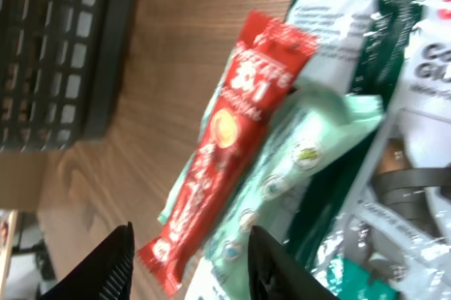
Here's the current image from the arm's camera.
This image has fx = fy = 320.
**Question:** Which way should the gripper drift, right or left, to steer clear of the pale green packet at x=325, y=121?
**Answer:** left

**Question:** Would the pale green packet at x=325, y=121 get closer to the centre if the camera's view shifted right?
**Answer:** yes

**Question:** If you pan a magnifier upward starting at the photo's bottom edge, which of the red sachet at x=274, y=48 or the pale green packet at x=325, y=121 does it pass over first?
**Answer:** the pale green packet

